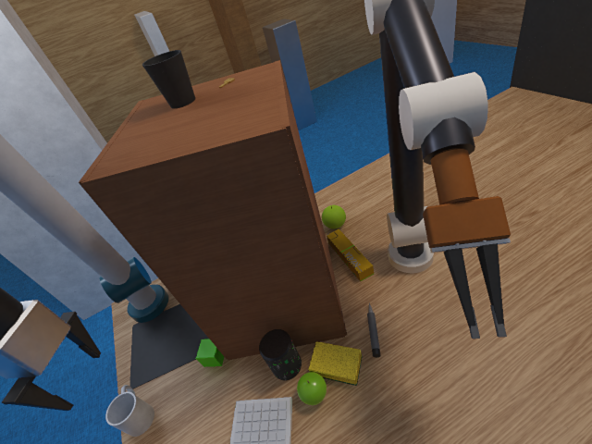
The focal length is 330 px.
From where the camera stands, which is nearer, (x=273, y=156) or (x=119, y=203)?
(x=273, y=156)

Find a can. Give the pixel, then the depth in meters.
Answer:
(280,354), 0.700 meters

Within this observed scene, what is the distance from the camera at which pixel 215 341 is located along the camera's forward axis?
77.8 cm

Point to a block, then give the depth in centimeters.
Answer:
[209, 354], 80.7 centimeters

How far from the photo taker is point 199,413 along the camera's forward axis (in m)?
0.76

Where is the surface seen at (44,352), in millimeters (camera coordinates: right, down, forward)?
(-298, 155, 390)

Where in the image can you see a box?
[351,255]

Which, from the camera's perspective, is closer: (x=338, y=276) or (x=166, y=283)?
(x=166, y=283)

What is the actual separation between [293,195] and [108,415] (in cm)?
66.3

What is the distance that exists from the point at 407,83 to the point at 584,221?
0.74 meters

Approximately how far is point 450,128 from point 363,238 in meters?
0.60

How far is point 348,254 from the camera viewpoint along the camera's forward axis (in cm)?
95.0

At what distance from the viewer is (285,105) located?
496 mm

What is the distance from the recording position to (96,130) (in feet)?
5.43

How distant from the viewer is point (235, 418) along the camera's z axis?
721 mm

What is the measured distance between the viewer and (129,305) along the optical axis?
3.333ft

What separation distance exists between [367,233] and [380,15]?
629 mm

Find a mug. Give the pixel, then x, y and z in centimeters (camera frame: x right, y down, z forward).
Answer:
(136, 418), at (-35.4, 43.7, 73.0)

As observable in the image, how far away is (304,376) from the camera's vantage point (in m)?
0.71

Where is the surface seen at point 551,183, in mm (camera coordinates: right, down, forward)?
(789, -118, 1013)

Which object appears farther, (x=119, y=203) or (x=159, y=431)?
(x=159, y=431)
